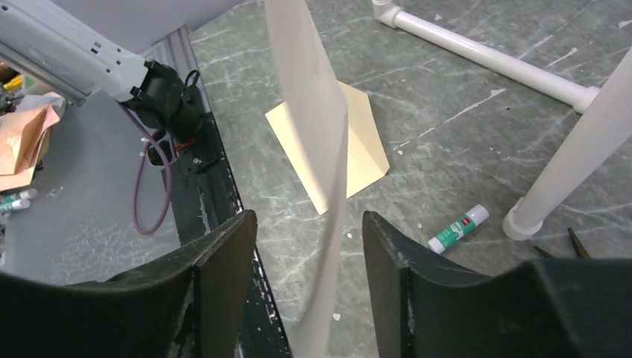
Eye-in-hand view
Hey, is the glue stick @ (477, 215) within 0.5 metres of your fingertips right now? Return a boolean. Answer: True
